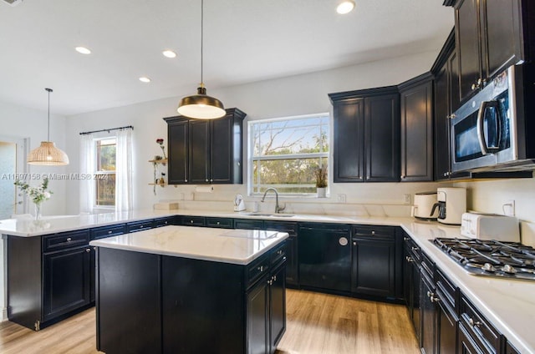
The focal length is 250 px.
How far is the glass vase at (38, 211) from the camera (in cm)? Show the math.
Edge pixels: (37, 203), (38, 219)
True size ≈ 21.2 cm
Size in the image = √((38 - 37)² + (219 - 203)²) = 16 px
Depth = focal length · true size / size in the image = 250 · 21.2 / 16 = 331.2 cm
